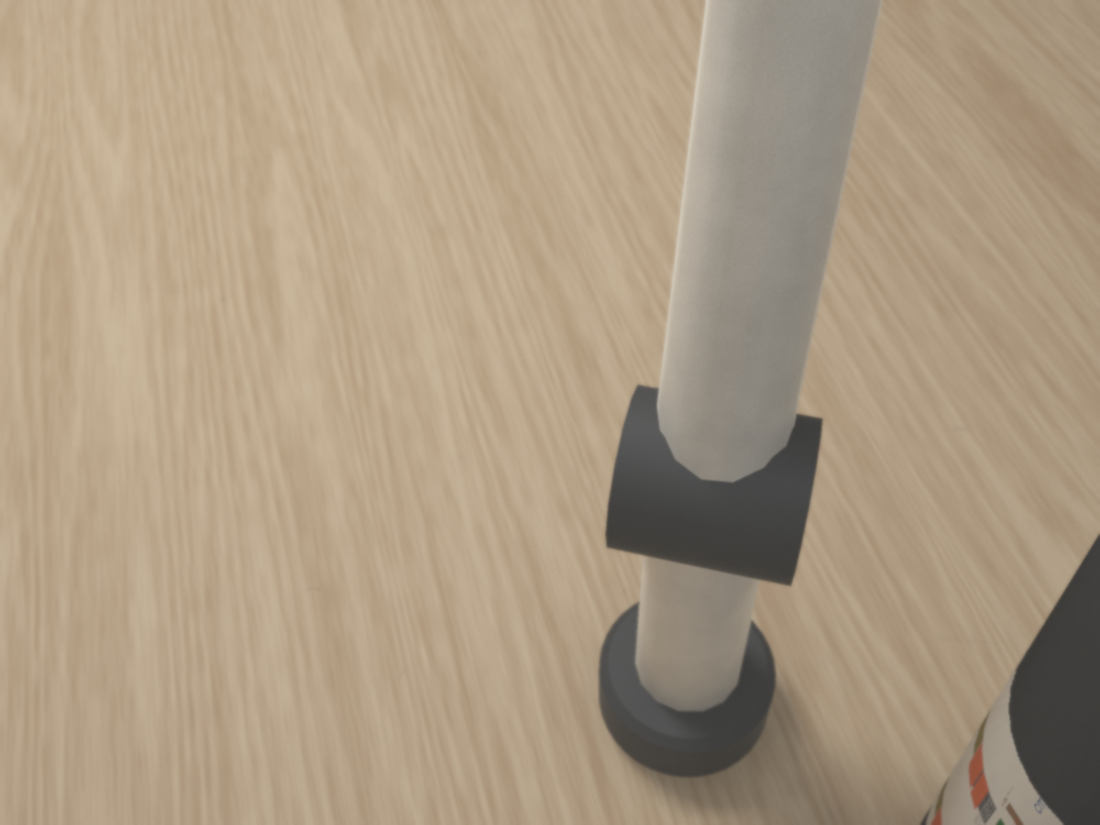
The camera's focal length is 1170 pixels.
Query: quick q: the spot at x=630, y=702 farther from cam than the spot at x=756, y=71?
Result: Yes
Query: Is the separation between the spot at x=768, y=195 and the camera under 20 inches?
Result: Yes
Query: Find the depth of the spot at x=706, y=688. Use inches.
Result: It's roughly 18.7 inches from the lens.
